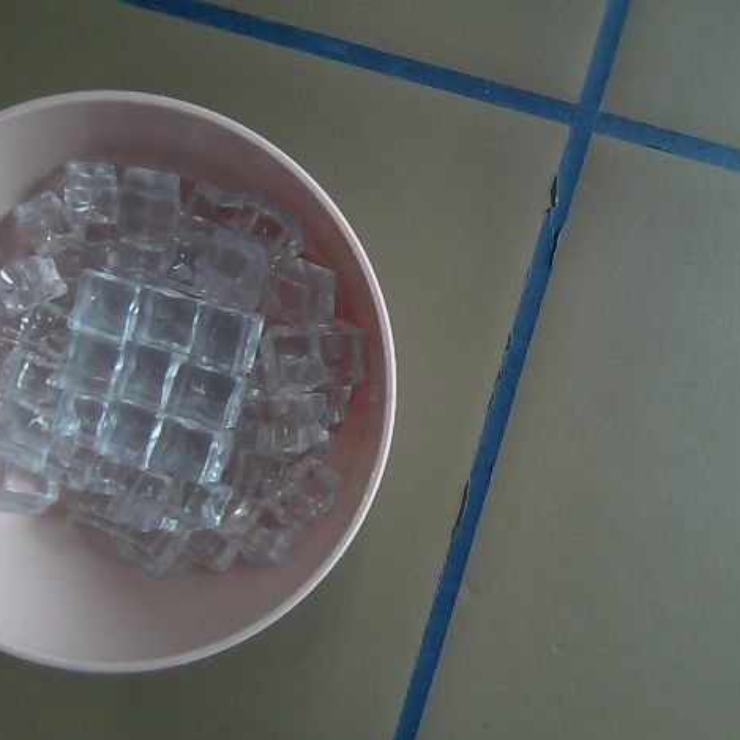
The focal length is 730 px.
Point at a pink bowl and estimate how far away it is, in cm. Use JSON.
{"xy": [38, 587], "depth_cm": 29.1}
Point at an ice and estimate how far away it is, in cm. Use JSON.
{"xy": [21, 489], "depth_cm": 30.3}
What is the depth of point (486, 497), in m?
0.343
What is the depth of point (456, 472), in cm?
34.3
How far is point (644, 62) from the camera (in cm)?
33.7
